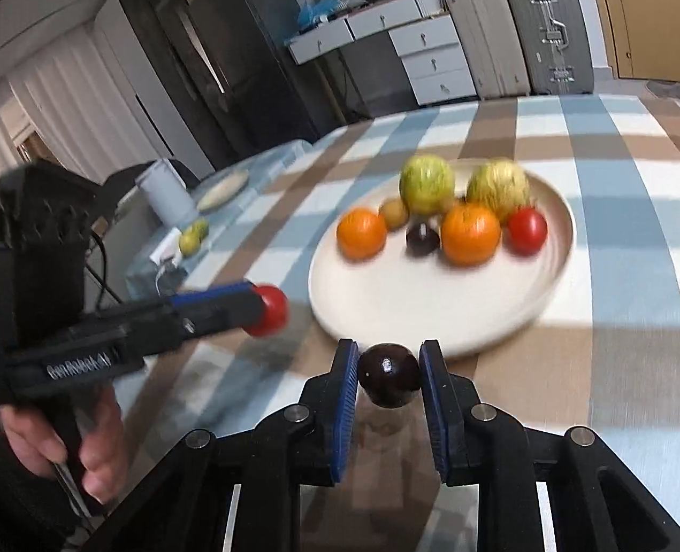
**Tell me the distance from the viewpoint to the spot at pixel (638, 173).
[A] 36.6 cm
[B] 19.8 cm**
[B] 19.8 cm

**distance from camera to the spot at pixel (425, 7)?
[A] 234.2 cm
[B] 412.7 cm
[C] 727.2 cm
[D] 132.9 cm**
[D] 132.9 cm

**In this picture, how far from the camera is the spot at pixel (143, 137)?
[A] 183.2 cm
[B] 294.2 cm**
[B] 294.2 cm

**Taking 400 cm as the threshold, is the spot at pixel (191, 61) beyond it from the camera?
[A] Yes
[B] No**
[B] No

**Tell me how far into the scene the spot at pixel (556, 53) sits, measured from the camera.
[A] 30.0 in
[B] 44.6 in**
[B] 44.6 in

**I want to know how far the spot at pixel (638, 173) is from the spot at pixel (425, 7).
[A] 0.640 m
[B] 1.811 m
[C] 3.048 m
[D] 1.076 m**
[B] 1.811 m

